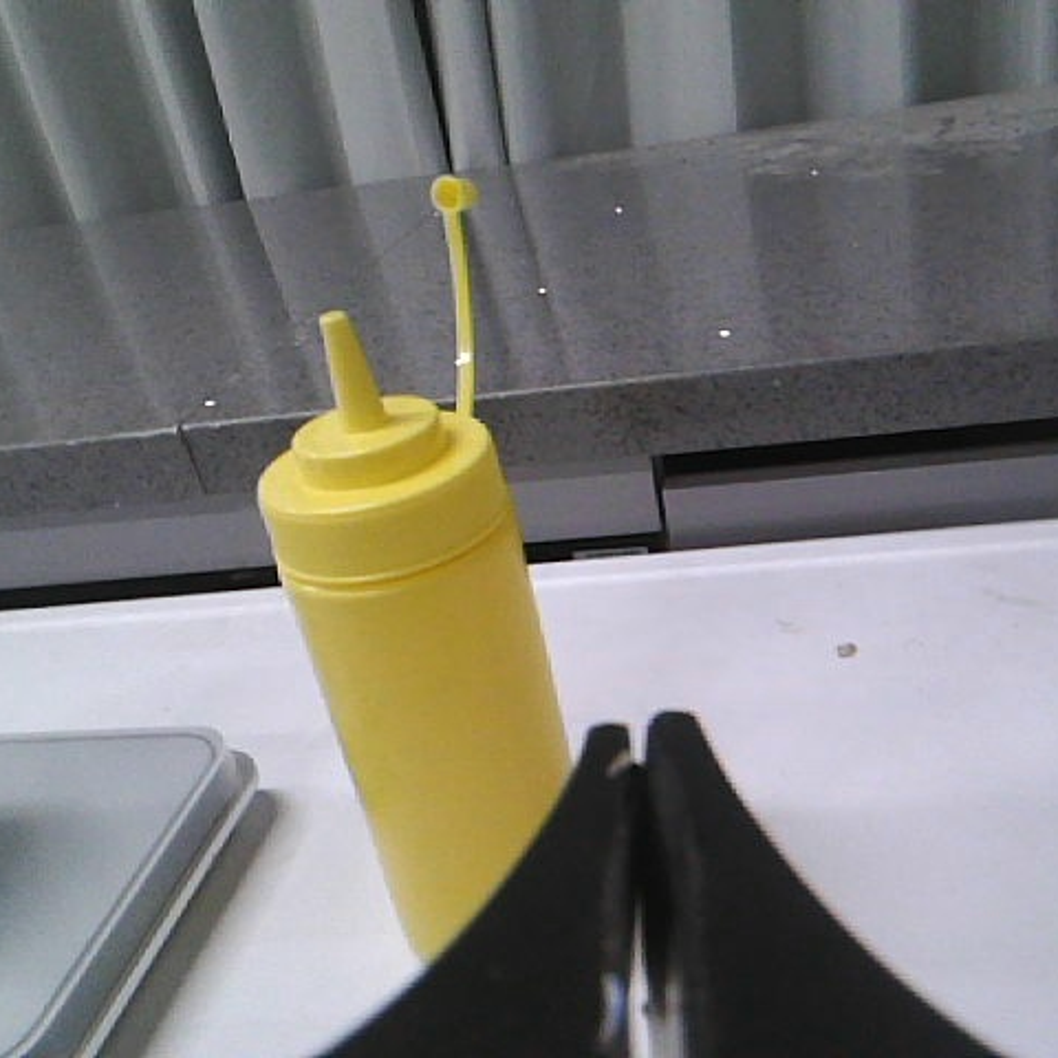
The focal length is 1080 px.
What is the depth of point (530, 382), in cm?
51.2
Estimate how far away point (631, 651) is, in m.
0.472
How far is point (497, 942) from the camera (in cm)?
7.3
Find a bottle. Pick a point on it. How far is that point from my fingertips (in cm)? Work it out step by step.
Where the fingertips would meet: at (668, 801), depth ≈ 11.7 cm
Bottle: at (386, 501), depth ≈ 25.8 cm
Ahead = object depth - fingertip depth = 25.8 - 11.7 = 14.1 cm
Right of the fingertips ≈ -6.3 cm
Down from the fingertips ≈ -3.2 cm
Straight-line distance = √(ahead² + right² + down²) = √(14.1² + (-6.3)² + (-3.2)²) = 15.8 cm
